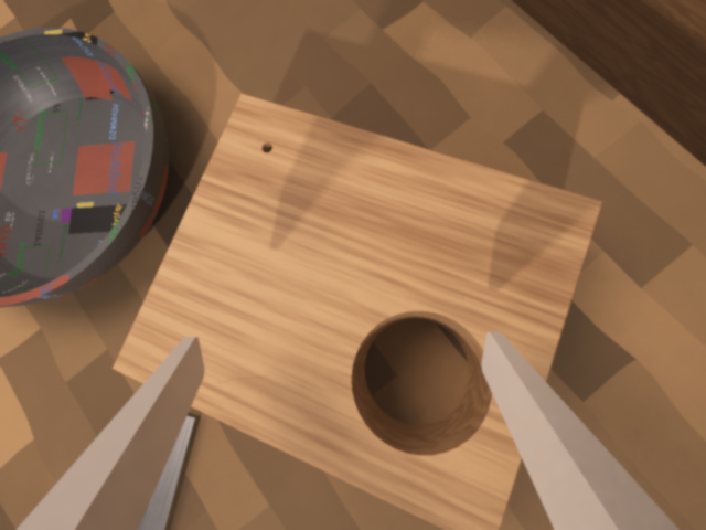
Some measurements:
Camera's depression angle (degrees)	77
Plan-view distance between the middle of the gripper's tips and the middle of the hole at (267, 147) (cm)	8.3
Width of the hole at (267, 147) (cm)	0.4
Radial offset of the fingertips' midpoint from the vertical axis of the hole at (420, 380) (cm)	2.3
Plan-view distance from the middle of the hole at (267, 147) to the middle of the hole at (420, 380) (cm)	10.2
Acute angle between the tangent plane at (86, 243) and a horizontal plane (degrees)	0
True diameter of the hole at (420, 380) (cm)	4.6
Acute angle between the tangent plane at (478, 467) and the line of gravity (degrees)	90
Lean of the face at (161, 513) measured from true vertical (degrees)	89
